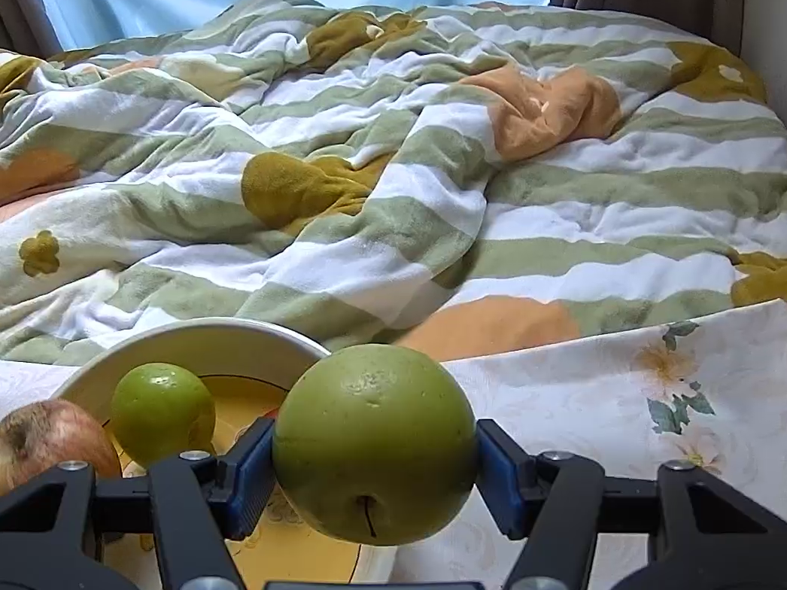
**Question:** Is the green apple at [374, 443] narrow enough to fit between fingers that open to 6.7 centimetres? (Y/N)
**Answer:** Y

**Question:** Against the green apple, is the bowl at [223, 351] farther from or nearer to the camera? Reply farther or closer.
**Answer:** farther

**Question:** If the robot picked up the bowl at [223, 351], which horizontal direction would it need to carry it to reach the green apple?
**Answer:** right

